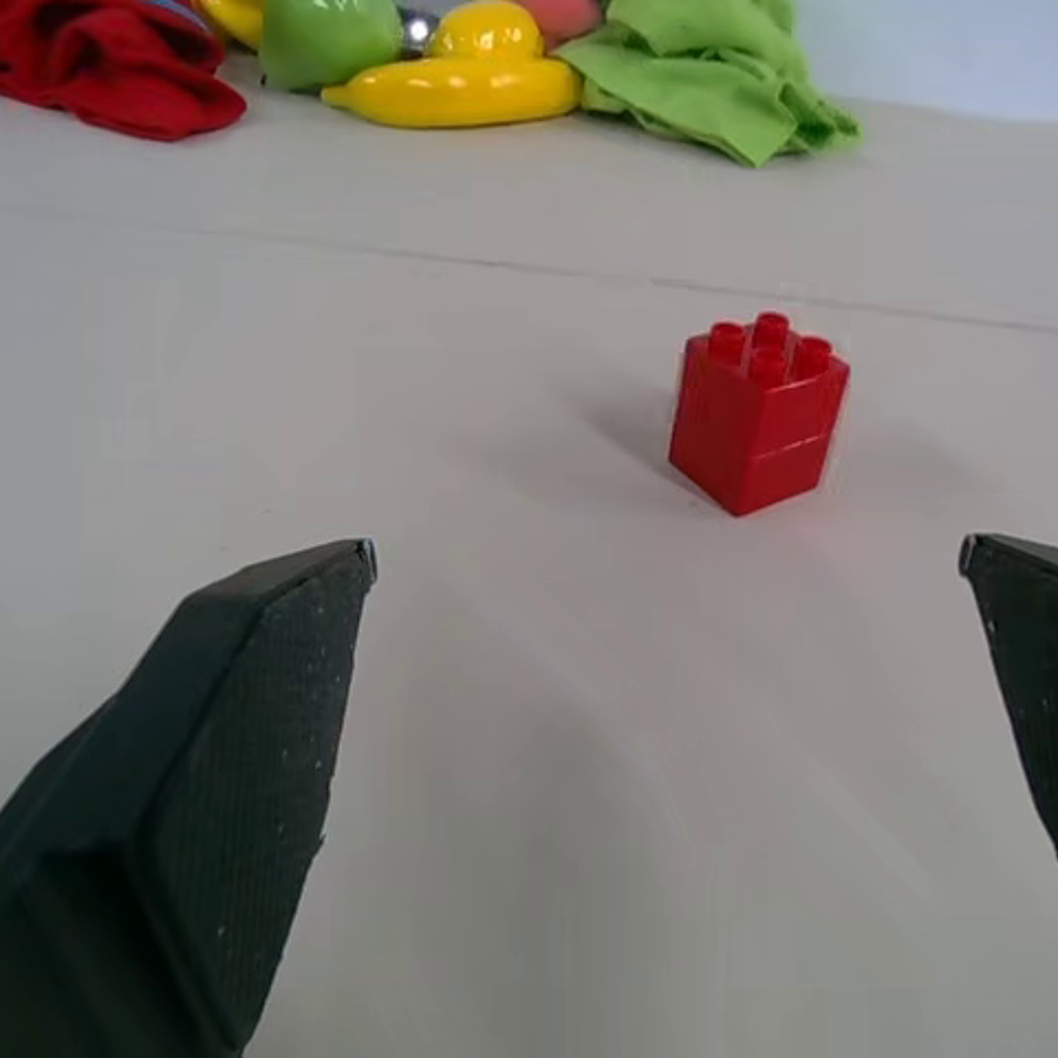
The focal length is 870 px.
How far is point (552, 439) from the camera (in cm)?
24.5
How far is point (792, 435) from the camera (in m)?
0.214
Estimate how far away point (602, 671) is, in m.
0.177
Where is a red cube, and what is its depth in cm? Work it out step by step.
Location: (763, 386)
Endpoints: (727, 510), (780, 316)
Span in pixels = √((780 - 727)² + (510 - 316)²) = 201 px
Physical span ≈ 5.0 cm
Distance from the camera = focal length · physical span / span in pixels = 870 · 5.0 / 201 = 21.6 cm
